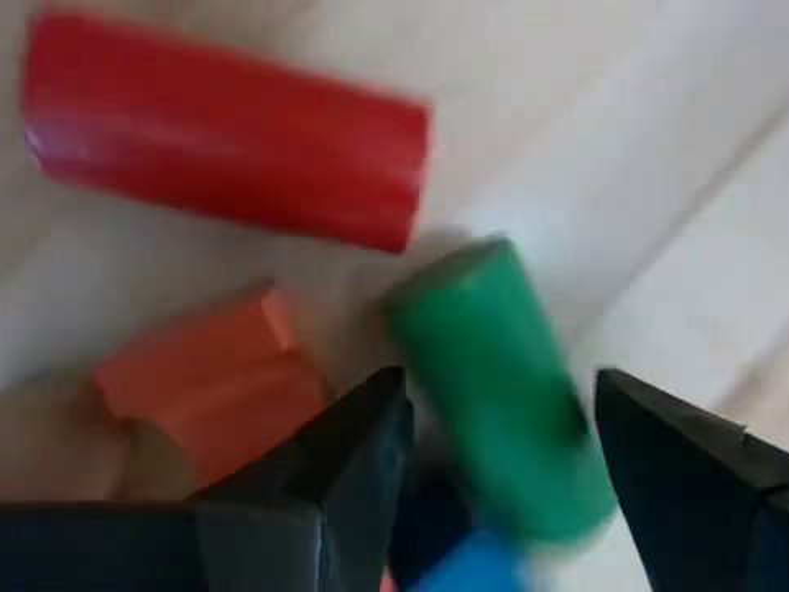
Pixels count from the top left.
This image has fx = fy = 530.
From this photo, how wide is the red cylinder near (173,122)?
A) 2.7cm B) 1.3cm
A
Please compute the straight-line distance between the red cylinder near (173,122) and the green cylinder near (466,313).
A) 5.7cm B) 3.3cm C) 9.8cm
A
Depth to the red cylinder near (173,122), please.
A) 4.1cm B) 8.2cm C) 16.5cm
B
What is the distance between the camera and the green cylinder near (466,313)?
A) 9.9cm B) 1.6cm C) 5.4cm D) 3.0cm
A
